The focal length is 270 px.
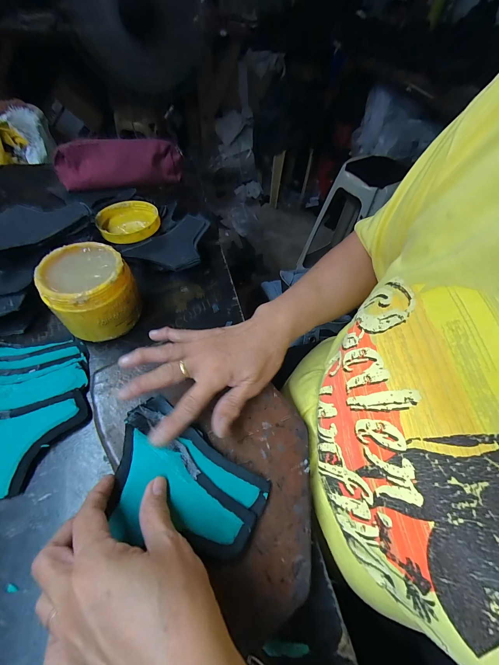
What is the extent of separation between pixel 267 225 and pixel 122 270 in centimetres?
151.4

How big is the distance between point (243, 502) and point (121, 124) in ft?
7.310

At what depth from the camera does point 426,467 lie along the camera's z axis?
0.506 feet

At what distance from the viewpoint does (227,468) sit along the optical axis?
0.781 feet

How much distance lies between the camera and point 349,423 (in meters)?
0.214

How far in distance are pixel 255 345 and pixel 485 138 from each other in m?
0.213

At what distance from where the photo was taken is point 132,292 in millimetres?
323

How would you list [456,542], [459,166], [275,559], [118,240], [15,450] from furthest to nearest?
[118,240], [15,450], [275,559], [459,166], [456,542]

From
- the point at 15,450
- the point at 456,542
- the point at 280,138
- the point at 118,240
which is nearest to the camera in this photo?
the point at 456,542

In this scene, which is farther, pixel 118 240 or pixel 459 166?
pixel 118 240

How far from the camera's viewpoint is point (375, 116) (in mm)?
1376

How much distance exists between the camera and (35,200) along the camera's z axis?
51.0cm

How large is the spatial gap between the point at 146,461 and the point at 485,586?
0.745 ft

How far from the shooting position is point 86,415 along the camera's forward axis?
0.285 metres

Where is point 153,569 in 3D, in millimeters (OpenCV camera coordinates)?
(-54, 132, 148)

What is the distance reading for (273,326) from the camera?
279 millimetres

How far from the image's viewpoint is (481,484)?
133mm

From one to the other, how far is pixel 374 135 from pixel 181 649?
1902 mm

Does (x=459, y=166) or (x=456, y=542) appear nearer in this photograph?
(x=456, y=542)

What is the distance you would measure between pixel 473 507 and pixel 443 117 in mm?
1543

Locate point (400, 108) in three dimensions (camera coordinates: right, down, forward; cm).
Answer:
(76.4, -113.9, 135.2)

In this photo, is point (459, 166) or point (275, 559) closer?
point (459, 166)

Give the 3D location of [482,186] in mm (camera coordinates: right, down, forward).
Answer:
(136, -85, 156)
